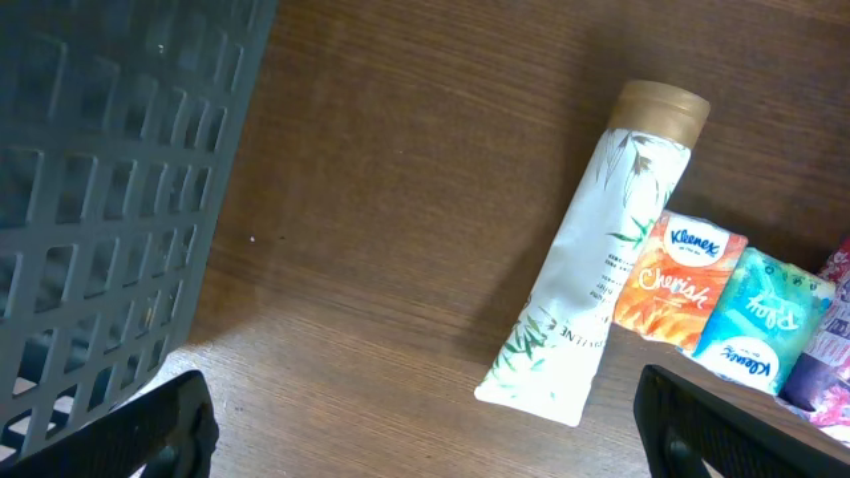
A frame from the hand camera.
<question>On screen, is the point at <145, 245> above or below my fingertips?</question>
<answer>above</answer>
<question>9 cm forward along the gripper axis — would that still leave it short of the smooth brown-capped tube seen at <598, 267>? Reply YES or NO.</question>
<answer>YES</answer>
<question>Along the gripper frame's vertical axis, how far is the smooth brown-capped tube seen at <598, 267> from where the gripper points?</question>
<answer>down by 5.0 cm</answer>
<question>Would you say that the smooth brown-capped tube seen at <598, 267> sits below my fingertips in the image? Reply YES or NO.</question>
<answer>NO</answer>
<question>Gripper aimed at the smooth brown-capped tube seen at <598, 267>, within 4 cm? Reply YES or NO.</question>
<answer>NO</answer>
